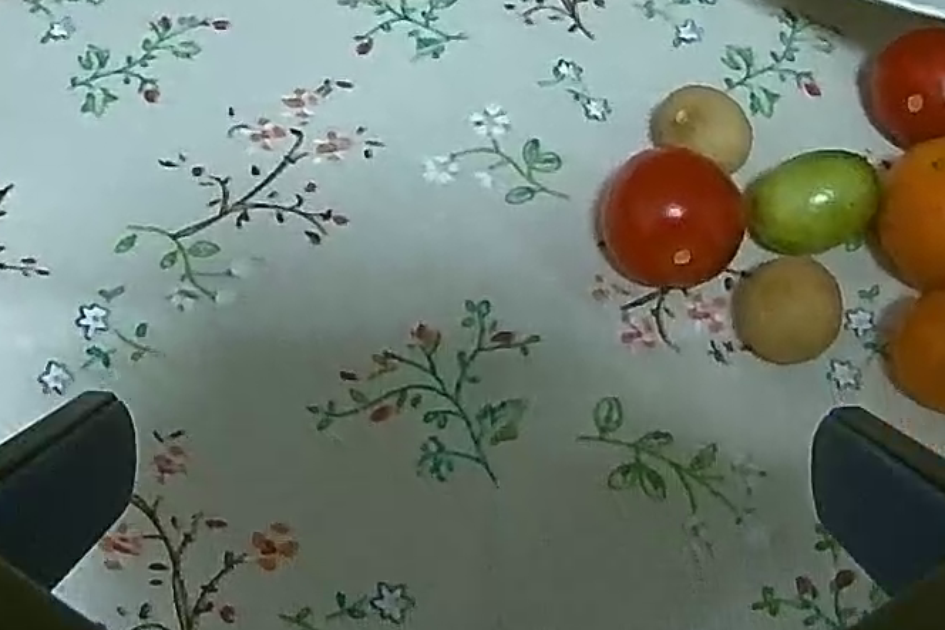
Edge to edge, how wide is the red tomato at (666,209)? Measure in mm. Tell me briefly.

The physical width of the red tomato at (666,209) comes out to 37 mm.

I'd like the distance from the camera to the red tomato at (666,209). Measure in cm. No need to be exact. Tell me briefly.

Relative to the camera, the red tomato at (666,209) sits at a depth of 26 cm.

